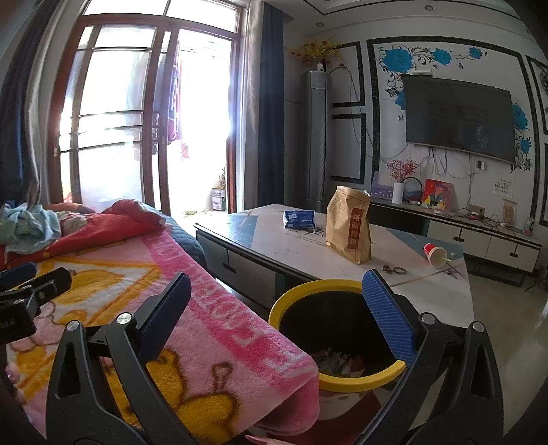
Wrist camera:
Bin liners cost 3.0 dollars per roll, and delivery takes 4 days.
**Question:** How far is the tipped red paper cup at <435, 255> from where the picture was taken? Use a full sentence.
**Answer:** From where the picture was taken, the tipped red paper cup at <435, 255> is about 60.8 cm away.

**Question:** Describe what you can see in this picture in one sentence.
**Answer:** A living room with a pink and yellow patterned blanket on the left, a table holding a brown paper bag and small items, a yellow-rimmed black bin in front of it, and a wall-mounted TV in the background, with robot gripper arms in the foreground.

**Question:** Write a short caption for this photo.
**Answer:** Black gripper arms reach into a bright, lived-in living room.

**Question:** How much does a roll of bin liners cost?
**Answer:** A roll of bin liners costs 3.0 dollars.

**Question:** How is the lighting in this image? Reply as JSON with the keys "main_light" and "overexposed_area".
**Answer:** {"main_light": "daylight from the glass doors", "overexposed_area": "the doorway and glass panes"}

